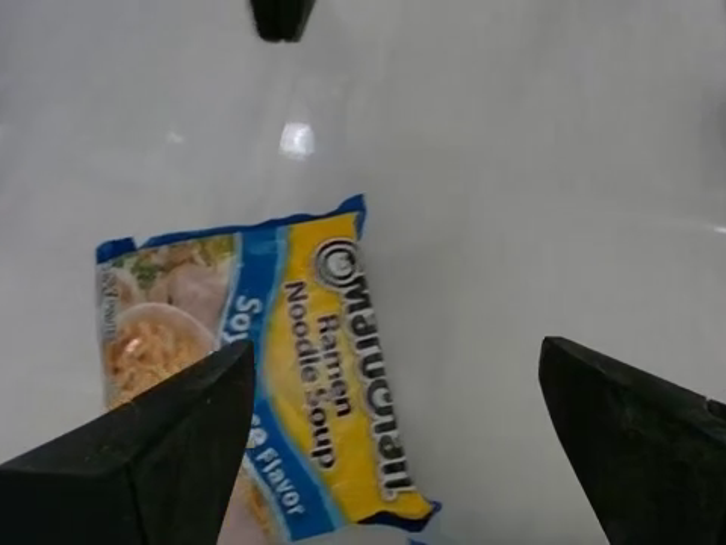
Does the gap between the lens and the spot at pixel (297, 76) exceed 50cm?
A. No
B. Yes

A

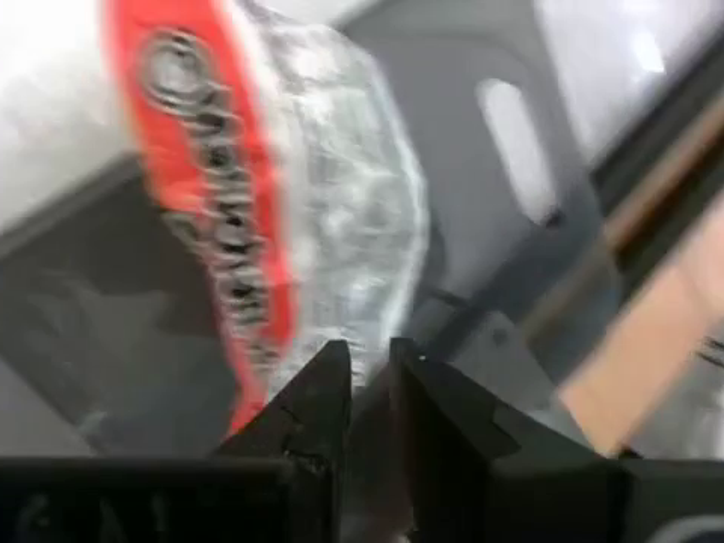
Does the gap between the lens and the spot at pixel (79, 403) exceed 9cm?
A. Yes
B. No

A

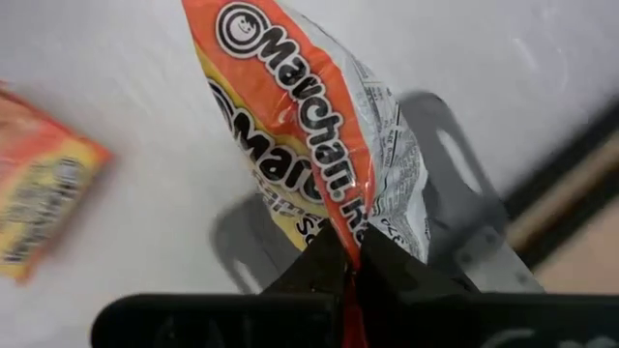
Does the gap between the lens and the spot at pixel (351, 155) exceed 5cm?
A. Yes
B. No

A

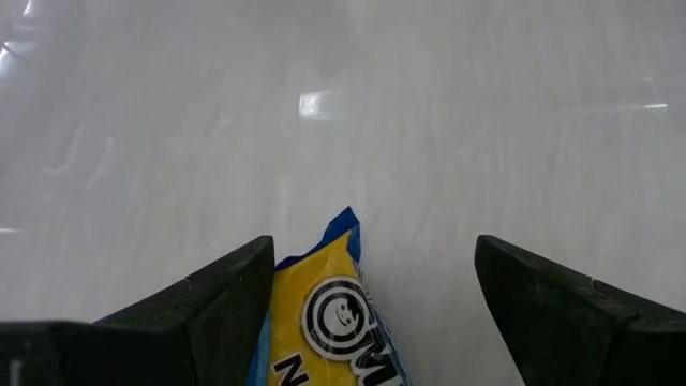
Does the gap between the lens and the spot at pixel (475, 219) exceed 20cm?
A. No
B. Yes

A

